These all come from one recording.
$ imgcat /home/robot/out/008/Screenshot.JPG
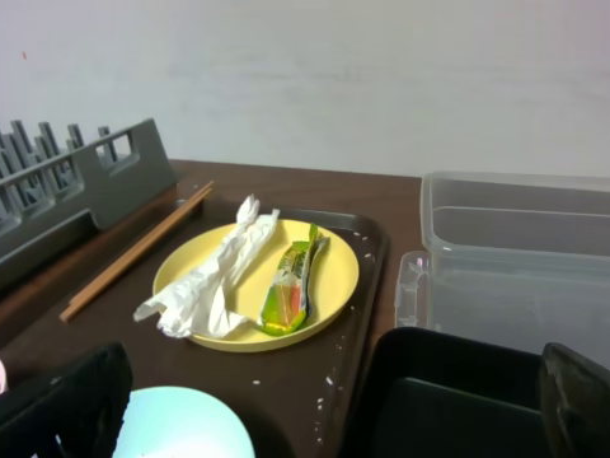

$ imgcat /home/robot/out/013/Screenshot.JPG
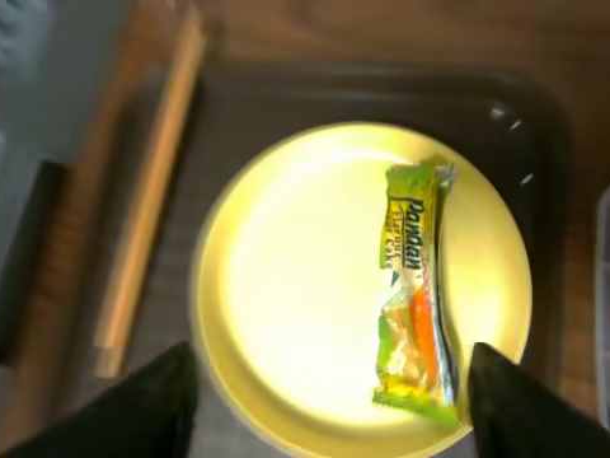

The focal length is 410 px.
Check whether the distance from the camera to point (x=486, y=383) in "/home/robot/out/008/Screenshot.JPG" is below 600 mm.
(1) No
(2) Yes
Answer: (2)
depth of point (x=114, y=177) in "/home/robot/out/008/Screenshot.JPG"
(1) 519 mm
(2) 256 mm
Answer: (1)
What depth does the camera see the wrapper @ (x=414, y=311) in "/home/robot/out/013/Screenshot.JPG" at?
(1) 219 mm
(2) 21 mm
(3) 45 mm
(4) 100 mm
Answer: (1)
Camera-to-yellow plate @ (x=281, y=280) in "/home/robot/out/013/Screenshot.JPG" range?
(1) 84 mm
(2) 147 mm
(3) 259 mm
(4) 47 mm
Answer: (3)
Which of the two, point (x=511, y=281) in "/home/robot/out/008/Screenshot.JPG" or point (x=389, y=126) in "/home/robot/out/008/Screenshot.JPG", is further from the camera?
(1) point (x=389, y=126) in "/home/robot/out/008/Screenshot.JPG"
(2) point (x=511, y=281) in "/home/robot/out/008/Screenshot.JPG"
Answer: (1)
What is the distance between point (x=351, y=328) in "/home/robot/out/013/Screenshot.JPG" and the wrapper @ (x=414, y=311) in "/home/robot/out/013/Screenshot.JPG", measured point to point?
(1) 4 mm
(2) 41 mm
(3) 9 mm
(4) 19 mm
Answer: (2)
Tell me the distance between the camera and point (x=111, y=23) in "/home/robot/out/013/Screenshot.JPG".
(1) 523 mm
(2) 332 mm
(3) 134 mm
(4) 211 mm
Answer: (2)
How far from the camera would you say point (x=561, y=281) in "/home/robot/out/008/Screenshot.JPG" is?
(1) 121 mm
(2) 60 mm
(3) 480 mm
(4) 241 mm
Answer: (4)
